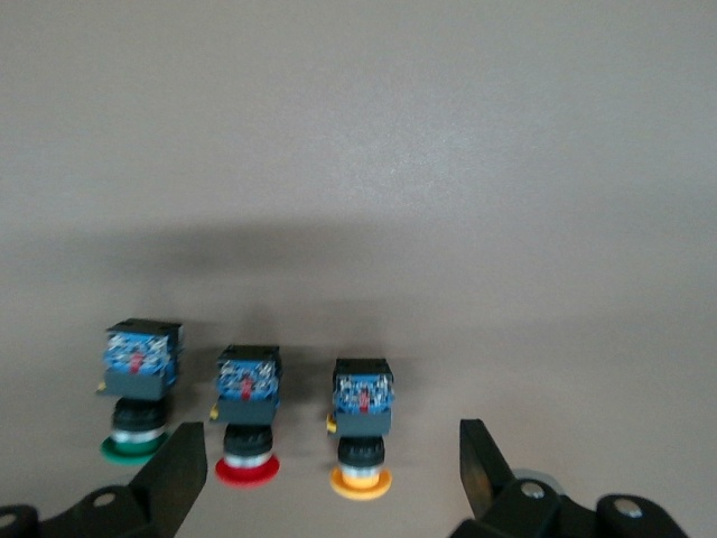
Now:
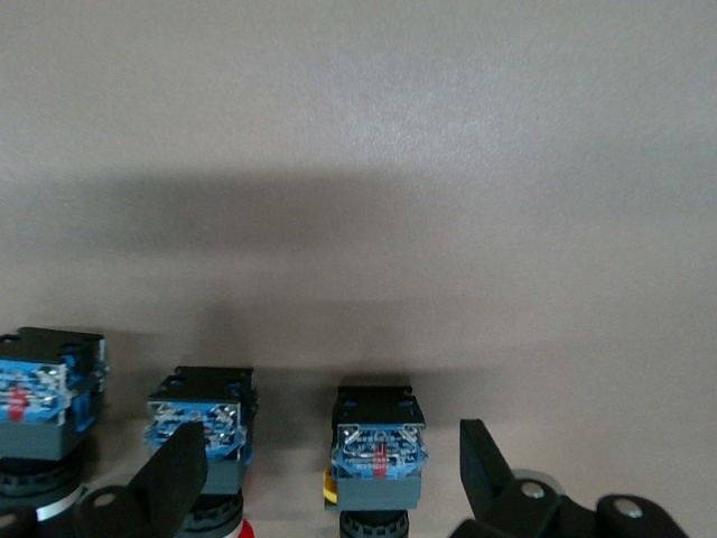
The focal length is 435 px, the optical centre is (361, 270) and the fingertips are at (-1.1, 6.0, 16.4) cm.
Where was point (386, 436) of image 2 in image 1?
[368, 384]
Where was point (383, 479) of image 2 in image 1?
[366, 414]
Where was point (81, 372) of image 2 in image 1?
[172, 344]
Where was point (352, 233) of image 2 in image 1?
[350, 257]
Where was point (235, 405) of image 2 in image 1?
[272, 363]
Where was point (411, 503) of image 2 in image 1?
[385, 431]
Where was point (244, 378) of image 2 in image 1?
[275, 351]
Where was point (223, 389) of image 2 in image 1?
[262, 355]
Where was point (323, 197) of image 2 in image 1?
[331, 235]
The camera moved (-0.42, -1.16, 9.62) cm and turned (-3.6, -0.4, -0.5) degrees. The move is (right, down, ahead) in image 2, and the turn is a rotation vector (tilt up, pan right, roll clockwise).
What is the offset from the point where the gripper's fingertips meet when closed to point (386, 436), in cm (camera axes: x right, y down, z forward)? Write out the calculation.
Same point in image 1: (368, 384)
Lens distortion: small
Corrected for the turn = (368, 384) rotated by (3.6, 0.4, 0.5) degrees = (370, 355)
Disparity in y = 355 - 436 = -81 px
Pixels from centre = 355 - 270 = 85 px
Depth = (focal length · move down - pixels from centre · move ahead) / disparity = (435 · (-1.16) - 85 · 9.62) / (-81) = (-504.6 - 817.7) / (-81) = -1322.3 / (-81) = 16.3 cm
Right of the camera = (x - centre x) · depth / focal length = (386 - 361) · 16.3 / 435 = 0.9 cm
Down from the camera = (y - centre y) · depth / focal length = (436 - 270) · 16.3 / 435 = 6.2 cm
From the fingertips = (right, down, depth) - fingertips = (0.9, 6.2, 16.3) - (-1.1, 6.0, 16.4) = (2.0, 0.2, -0.1) cm
Would closing now pinch that exact spot? maybe
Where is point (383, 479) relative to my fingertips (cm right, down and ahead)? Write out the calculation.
Same point in image 1: (366, 414)
Lens distortion: small
Corrected for the turn = (366, 414) rotated by (3.6, 0.4, 0.5) degrees = (368, 384)
Disparity in y = 384 - 479 = -95 px
Pixels from centre = 384 - 270 = 114 px
Depth = (focal length · move down - pixels from centre · move ahead) / disparity = (435 · (-1.16) - 114 · 9.62) / (-95) = (-504.6 - 1096.68) / (-95) = -1601.28 / (-95) = 16.9 cm
Right of the camera = (x - centre x) · depth / focal length = (383 - 361) · 16.9 / 435 = 0.9 cm
Down from the camera = (y - centre y) · depth / focal length = (479 - 270) · 16.9 / 435 = 8.1 cm
From the fingertips = (right, down, depth) - fingertips = (0.9, 8.1, 16.9) - (-1.1, 6.0, 16.4) = (2.0, 2.1, 0.5) cm
Would closing now pinch that exact spot? no
